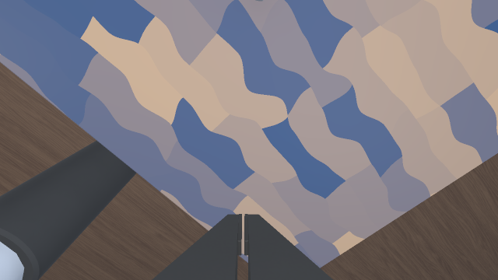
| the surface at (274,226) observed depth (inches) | 9.2 |
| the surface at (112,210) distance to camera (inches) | 47.1 |
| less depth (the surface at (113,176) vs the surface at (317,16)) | surface at (317,16) |
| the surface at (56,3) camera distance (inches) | 6.5 |
